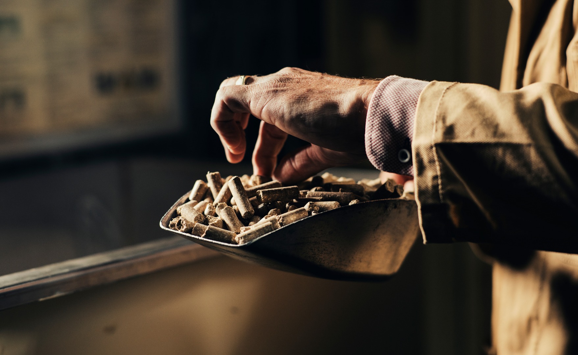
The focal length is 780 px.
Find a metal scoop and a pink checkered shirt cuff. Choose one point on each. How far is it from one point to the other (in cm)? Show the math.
Metal scoop: at (330, 241), depth ≈ 63.9 cm
Pink checkered shirt cuff: at (392, 125), depth ≈ 63.2 cm
Gap in the image plane ≈ 10.8 cm
Depth gap = 63.9 - 63.2 = 0.7 cm
Straight-line distance = sqrt(gap in the image plane^2 + depth gap^2) = sqrt(10.8^2 + 0.7^2) = 10.8 cm
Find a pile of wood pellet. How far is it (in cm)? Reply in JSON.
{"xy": [268, 203], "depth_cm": 72.0}
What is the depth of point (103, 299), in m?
0.755
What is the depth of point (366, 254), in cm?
67.8
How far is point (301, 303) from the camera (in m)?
0.898
